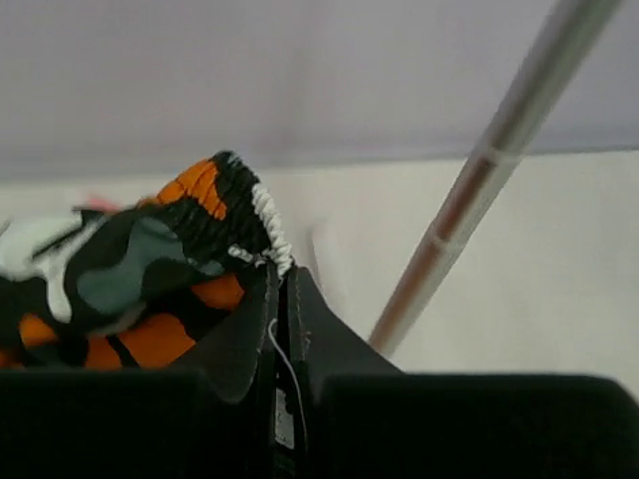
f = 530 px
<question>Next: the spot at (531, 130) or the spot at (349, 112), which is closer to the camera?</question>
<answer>the spot at (531, 130)</answer>
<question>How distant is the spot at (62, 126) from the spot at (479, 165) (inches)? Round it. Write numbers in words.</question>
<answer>nineteen inches</answer>
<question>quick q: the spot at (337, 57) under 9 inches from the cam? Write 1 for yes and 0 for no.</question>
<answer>0</answer>
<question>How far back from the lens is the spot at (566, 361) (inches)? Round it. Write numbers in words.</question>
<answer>twenty-two inches</answer>
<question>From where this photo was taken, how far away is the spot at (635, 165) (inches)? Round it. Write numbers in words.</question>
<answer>thirty inches</answer>
